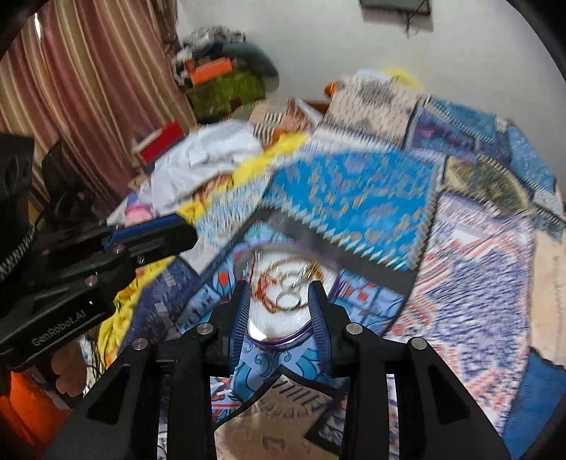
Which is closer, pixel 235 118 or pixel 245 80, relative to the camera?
pixel 235 118

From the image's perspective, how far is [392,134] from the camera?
0.425 metres

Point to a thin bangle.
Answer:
[288,301]

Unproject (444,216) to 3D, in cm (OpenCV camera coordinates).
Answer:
(21.2, -2.2, 21.4)

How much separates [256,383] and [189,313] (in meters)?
0.109

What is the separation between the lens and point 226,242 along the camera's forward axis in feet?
0.947

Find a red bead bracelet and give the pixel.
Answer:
(261,294)

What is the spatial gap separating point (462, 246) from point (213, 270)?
0.300m

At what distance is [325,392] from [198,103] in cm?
180.5

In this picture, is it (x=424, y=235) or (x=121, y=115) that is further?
(x=121, y=115)

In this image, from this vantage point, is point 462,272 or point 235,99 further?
point 235,99

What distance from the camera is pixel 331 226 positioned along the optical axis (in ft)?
0.831

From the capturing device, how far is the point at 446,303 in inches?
5.34

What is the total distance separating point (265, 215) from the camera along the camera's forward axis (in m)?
0.277

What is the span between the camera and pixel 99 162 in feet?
3.710

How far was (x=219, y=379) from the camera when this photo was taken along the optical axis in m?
0.162

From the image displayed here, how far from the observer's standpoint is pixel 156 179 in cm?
70.1

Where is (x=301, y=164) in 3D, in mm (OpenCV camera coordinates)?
(38, -102, 307)

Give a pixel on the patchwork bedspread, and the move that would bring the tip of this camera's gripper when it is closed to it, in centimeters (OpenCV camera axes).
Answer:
(354,191), offset (10.3, -9.3, 14.5)

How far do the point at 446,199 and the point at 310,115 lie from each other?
0.793 metres
